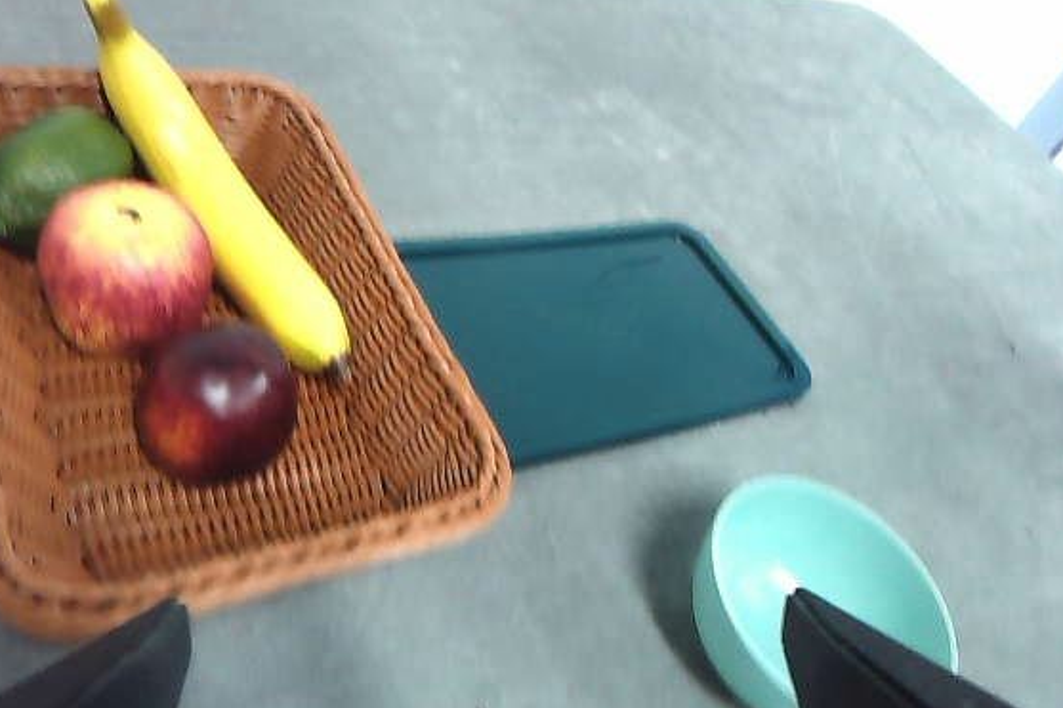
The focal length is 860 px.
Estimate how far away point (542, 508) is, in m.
0.43
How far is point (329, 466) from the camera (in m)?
0.40
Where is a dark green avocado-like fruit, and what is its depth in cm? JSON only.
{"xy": [48, 165], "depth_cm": 38.3}
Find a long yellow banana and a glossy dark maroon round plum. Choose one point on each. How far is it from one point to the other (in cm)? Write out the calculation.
Long yellow banana: at (212, 187), depth ≈ 41.3 cm
Glossy dark maroon round plum: at (218, 403), depth ≈ 32.9 cm
Difference across the image ≈ 10.7 cm
Depth difference = 41.3 - 32.9 = 8.4 cm
Total distance = √(difference across the image² + depth difference²) = √(10.7² + 8.4²) = 13.6 cm
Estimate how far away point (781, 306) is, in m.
0.61
